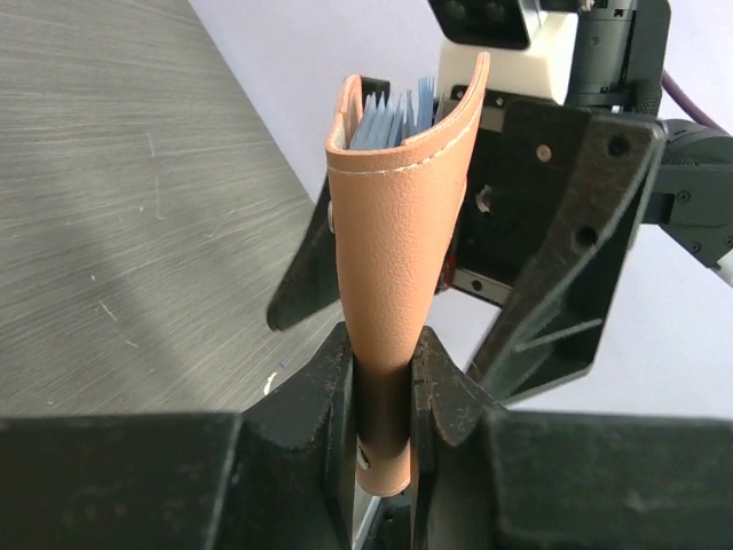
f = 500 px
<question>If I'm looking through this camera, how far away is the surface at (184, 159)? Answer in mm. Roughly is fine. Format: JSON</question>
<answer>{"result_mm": 482}</answer>
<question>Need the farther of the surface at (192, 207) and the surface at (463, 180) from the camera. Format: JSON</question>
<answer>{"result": "surface at (192, 207)"}</answer>
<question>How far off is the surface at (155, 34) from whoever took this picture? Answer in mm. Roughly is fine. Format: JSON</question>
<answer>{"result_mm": 543}</answer>
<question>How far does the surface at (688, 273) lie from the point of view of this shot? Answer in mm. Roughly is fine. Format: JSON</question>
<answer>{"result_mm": 594}</answer>
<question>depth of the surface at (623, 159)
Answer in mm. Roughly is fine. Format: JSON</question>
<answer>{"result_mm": 160}</answer>
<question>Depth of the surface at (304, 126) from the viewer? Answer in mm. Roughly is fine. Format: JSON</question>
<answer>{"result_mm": 672}</answer>
